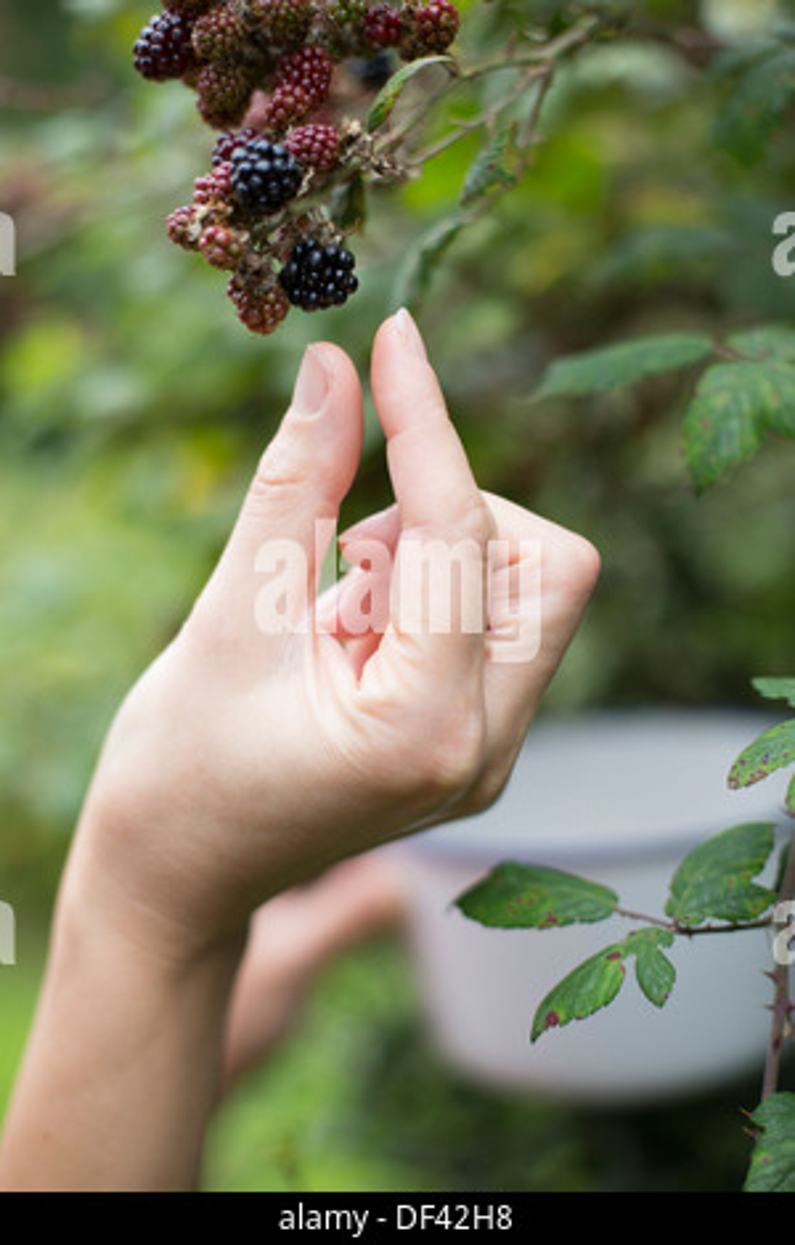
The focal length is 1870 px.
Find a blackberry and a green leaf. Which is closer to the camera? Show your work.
Blackberry: at (319, 276), depth ≈ 45.3 cm
Green leaf: at (624, 364), depth ≈ 56.7 cm
Comparison: 45.3 < 56.7
Answer: blackberry
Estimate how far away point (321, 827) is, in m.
0.489
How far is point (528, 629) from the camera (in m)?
0.495
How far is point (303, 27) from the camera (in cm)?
45.7
